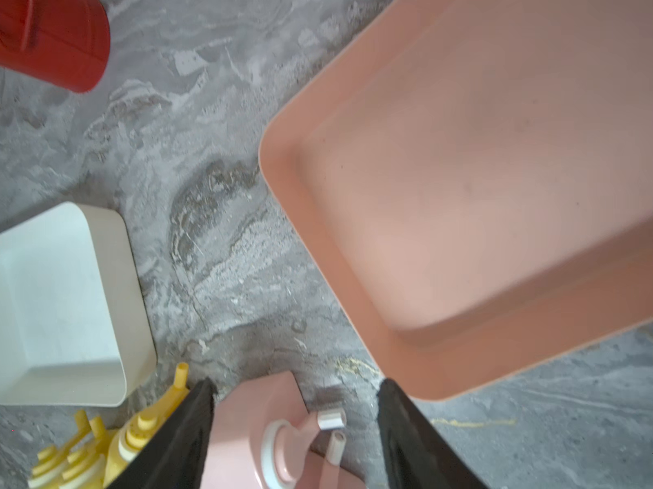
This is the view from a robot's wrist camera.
Let me know the depth of the point at (x=544, y=455). Tell me briefly.
The scene depth at the point at (x=544, y=455) is 0.194 m.

Let me know the depth of the point at (x=500, y=151). Tell me briefly.
The scene depth at the point at (x=500, y=151) is 0.179 m.

Let me know the depth of the point at (x=567, y=441). Tell me briefly.
The scene depth at the point at (x=567, y=441) is 0.190 m.

